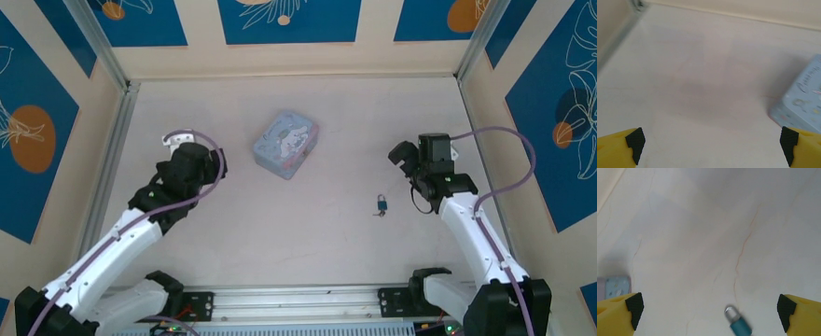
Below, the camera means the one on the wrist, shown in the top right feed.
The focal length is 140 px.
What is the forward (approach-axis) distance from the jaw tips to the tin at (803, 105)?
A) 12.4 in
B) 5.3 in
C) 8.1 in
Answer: B
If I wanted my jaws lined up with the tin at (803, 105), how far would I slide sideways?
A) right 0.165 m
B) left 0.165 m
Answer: A
